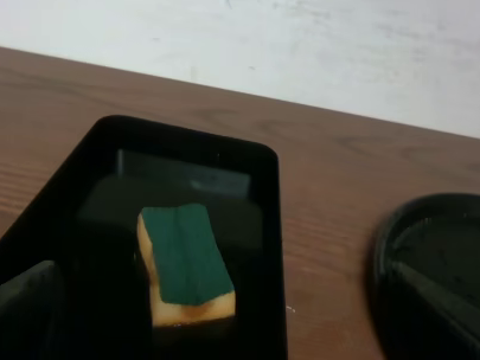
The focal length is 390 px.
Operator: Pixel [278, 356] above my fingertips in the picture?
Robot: no
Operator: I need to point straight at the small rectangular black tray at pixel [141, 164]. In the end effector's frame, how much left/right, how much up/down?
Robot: left by 8.5 centimeters / down by 12.1 centimeters
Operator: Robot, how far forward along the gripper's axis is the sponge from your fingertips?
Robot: approximately 11.5 centimeters
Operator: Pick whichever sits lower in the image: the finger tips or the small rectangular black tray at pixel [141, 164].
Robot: the finger tips
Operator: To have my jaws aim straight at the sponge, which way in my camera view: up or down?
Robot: down
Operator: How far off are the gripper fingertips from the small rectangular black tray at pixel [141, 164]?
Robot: approximately 32.0 centimeters
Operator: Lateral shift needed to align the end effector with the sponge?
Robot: left by 2.0 centimeters
